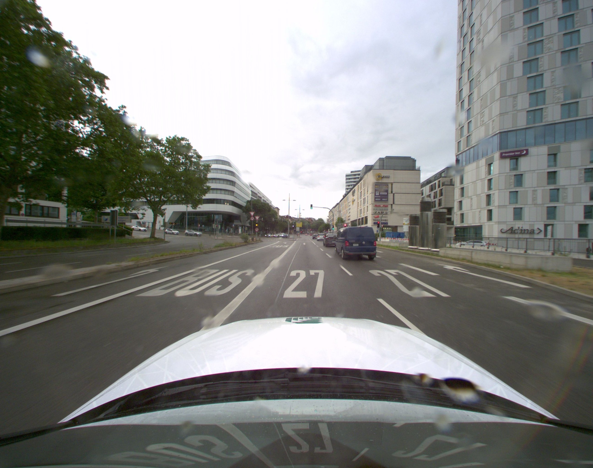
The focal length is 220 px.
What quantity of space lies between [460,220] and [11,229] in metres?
69.5

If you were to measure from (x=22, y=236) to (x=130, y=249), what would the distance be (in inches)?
344

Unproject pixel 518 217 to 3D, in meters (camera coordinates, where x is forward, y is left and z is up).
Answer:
(38.83, -38.05, 2.58)

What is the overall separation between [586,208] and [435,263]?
45696 mm

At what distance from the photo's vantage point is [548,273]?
7871mm

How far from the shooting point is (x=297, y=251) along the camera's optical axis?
19581 millimetres

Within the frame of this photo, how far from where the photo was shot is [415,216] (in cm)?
1903

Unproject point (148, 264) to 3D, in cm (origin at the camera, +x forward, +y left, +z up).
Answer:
(1083, 743, -154)

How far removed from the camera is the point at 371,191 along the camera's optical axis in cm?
6725

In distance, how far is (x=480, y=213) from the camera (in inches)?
1743

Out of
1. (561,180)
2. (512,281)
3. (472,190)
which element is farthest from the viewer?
(472,190)

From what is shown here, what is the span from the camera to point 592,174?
34.7m

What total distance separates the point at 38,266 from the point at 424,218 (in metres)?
24.0

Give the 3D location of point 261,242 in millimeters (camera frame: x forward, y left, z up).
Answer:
(40000, 7078, -1670)

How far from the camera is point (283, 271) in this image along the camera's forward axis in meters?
9.20

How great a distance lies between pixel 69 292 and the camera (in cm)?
580

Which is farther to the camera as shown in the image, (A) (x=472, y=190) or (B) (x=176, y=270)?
(A) (x=472, y=190)

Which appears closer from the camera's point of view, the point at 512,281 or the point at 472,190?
the point at 512,281

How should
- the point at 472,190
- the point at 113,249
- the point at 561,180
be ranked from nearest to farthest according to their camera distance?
the point at 113,249 < the point at 561,180 < the point at 472,190

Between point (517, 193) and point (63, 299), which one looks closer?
point (63, 299)

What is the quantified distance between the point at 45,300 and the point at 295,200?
68340mm

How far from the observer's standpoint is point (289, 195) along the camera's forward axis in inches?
2857

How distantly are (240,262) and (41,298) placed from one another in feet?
24.5
